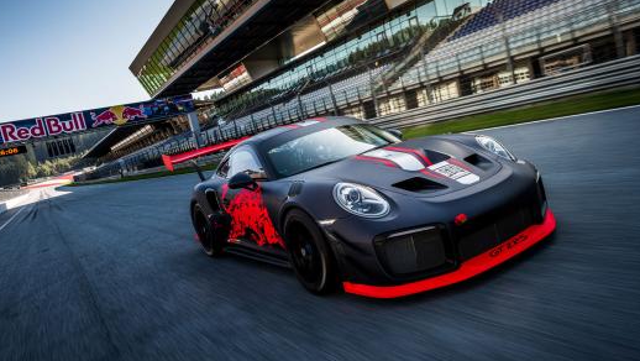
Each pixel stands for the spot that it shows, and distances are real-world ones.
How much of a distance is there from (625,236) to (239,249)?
297 cm

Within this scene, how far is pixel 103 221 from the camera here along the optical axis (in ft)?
36.9

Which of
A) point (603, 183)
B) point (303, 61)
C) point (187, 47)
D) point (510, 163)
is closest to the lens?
point (510, 163)

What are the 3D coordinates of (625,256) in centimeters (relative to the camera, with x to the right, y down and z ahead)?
(166, 41, 258)

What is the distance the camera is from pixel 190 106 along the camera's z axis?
1699 inches

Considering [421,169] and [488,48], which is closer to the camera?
[421,169]

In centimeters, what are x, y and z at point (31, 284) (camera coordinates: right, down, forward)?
(-333, 120, 552)

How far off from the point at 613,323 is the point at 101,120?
41.4m

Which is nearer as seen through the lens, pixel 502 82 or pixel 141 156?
pixel 502 82

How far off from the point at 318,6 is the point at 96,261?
2752 cm

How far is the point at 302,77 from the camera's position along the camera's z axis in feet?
121

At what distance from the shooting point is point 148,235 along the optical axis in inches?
285

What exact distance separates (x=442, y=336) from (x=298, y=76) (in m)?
36.7

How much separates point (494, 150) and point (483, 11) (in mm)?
21794

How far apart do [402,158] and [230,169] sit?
192 centimetres

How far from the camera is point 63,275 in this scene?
18.9 feet

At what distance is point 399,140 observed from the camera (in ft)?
13.0

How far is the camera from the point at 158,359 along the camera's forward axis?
2.66 metres

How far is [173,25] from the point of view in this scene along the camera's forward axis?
139 ft

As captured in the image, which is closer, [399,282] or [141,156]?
[399,282]

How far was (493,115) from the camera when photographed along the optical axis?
40.3ft

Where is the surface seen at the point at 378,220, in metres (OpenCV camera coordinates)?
(0.31, 0.21, 2.56)

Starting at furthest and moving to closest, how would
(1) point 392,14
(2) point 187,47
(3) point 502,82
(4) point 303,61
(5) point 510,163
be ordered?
1. (2) point 187,47
2. (4) point 303,61
3. (1) point 392,14
4. (3) point 502,82
5. (5) point 510,163
